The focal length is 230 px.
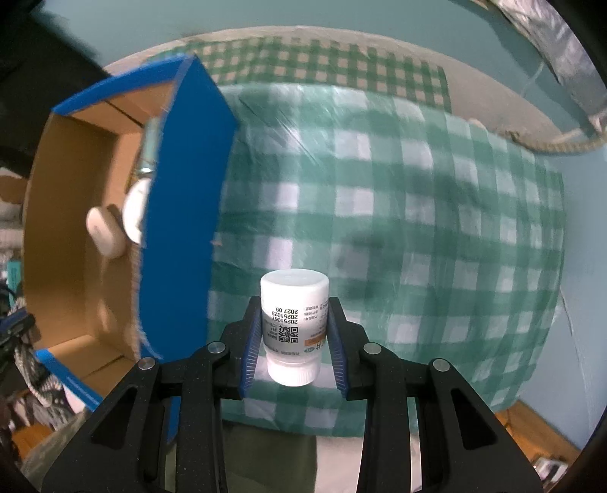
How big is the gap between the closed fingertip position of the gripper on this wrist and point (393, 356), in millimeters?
68

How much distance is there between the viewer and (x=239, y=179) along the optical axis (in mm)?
212

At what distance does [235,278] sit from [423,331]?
193mm

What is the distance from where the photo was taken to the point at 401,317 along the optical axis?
0.20 meters

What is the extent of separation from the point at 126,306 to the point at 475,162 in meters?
0.44

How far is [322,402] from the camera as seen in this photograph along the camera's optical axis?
0.20 meters

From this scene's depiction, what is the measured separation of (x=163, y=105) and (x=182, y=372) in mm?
234

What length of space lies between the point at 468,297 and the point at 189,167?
0.29 meters

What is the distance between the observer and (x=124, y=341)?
0.717ft

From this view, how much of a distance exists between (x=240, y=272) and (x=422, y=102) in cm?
68.8

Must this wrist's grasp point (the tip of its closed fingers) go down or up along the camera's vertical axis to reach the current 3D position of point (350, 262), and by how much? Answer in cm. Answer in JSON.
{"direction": "up", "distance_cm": 2.1}

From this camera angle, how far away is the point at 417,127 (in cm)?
20.0

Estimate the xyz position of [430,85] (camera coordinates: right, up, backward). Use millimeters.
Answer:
(423, 495, -505)

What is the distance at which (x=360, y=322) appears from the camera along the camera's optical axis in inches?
8.02

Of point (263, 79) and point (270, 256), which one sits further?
point (263, 79)

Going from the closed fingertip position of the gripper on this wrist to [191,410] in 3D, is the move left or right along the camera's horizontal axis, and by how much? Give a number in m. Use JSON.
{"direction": "left", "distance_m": 0.029}

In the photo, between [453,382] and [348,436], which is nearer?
[453,382]

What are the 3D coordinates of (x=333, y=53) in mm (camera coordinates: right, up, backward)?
(120, 585, -528)

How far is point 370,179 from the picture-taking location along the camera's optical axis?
0.672 feet

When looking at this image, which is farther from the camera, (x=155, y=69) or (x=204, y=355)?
(x=155, y=69)

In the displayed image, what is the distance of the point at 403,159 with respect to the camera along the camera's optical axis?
0.664 feet

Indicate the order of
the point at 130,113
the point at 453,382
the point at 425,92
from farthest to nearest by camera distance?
the point at 425,92 > the point at 130,113 > the point at 453,382

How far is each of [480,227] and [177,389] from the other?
286 mm

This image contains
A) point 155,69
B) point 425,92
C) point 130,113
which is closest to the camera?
point 155,69

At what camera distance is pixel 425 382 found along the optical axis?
6.1cm

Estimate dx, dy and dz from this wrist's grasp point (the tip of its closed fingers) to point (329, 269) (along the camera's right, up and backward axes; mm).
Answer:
(31, 15, -77)

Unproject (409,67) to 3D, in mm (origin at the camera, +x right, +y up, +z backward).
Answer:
(362, 559, -510)
